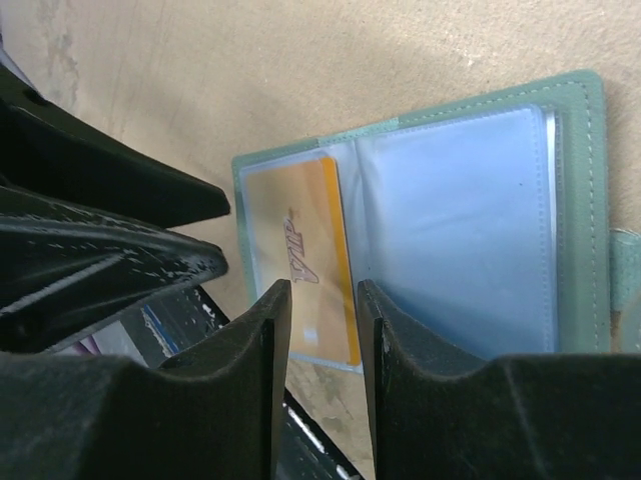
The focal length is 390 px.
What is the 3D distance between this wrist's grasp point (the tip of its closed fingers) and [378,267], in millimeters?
22

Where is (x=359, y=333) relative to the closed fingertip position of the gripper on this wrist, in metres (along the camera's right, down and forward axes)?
(0.014, 0.019, 0.005)

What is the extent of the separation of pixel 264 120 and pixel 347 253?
8.0 cm

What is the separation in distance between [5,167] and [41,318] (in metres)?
0.059

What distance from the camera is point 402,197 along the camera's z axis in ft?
0.450

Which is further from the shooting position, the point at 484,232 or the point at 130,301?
the point at 130,301

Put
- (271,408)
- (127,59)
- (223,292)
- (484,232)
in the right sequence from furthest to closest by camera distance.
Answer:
1. (127,59)
2. (223,292)
3. (484,232)
4. (271,408)

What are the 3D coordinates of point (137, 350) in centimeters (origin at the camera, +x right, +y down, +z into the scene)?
(-16.4, 9.1, 33.7)

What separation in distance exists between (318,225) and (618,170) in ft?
0.328

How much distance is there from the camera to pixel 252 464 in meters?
0.078

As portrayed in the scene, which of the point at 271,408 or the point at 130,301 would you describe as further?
the point at 130,301

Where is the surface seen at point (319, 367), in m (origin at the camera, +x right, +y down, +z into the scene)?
(-0.004, 0.060, 0.193)

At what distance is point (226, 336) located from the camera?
90 mm

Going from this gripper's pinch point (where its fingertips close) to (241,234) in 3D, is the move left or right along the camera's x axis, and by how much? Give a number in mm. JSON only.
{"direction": "left", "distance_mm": 44}

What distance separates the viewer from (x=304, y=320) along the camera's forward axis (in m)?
0.175

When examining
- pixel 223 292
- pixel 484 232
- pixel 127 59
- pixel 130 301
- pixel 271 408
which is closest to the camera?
pixel 271 408

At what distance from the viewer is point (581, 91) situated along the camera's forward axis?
0.103 meters

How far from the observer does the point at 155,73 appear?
9.79 inches

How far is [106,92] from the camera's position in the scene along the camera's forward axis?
0.304 meters

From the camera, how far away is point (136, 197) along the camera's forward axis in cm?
16.3

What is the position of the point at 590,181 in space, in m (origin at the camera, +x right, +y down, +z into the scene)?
(0.071, -0.017, 0.105)

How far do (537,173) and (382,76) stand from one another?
6.5 cm

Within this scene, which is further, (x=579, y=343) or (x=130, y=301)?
(x=130, y=301)

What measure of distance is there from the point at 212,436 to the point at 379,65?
131 mm

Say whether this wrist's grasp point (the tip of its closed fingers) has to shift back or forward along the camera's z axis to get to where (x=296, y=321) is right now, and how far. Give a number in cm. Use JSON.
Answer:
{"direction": "forward", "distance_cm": 2.9}

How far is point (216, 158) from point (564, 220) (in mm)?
174

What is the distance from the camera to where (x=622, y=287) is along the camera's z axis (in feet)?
0.342
